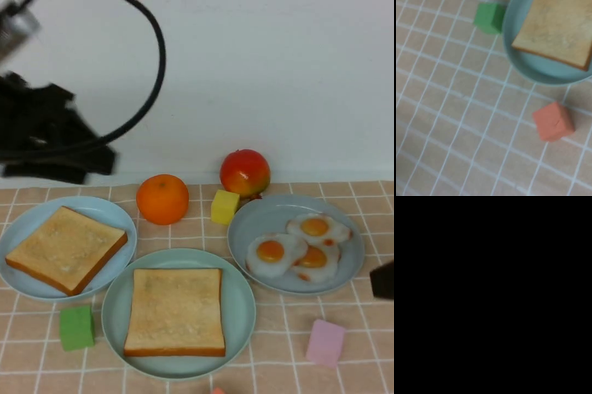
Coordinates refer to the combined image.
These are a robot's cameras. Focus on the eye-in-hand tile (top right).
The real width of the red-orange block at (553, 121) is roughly 4.7 cm.
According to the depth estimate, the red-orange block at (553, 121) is 33.6 cm from the camera.
